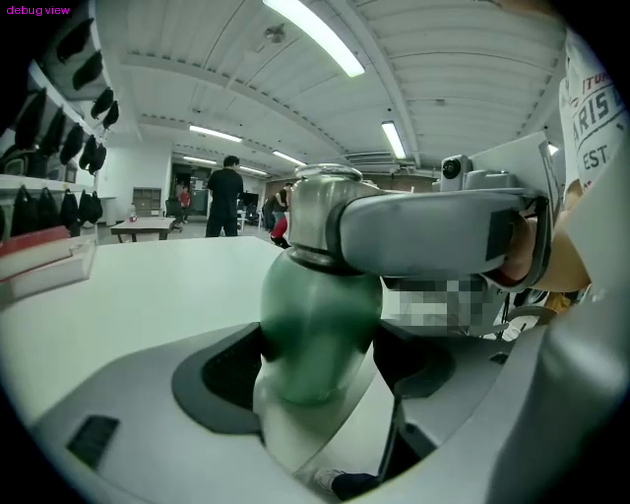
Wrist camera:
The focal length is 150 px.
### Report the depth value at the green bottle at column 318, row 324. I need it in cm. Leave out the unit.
8

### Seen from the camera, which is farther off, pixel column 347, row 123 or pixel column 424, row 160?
pixel column 424, row 160

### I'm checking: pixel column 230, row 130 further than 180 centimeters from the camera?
Yes.

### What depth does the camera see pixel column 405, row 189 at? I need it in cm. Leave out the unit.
347

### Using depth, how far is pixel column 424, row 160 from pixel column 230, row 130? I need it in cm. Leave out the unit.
511

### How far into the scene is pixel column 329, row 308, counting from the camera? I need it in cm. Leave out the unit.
8

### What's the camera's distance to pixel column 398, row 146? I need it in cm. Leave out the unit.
221

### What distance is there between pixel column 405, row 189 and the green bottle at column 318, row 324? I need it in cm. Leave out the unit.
450

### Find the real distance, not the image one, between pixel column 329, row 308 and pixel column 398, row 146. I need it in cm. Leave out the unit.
328

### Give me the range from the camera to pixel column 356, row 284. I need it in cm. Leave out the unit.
8

